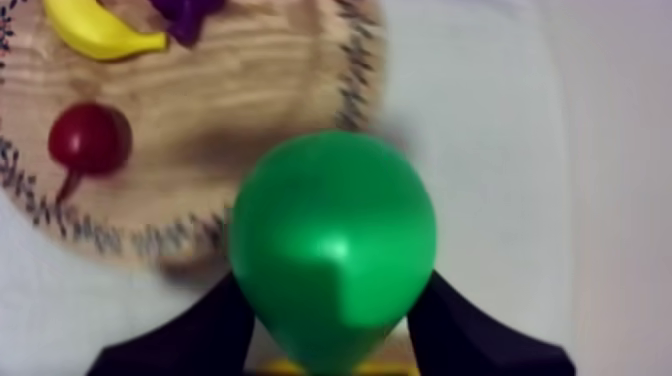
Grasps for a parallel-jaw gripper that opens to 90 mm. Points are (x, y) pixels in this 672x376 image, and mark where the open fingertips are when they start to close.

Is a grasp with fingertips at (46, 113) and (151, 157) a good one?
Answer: Yes

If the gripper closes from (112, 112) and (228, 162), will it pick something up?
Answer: No

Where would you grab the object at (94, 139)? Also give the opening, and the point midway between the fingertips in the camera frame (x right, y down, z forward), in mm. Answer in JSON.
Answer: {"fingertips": [[80, 190], [109, 92]], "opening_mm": 64, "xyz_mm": [-155, -30, 201]}

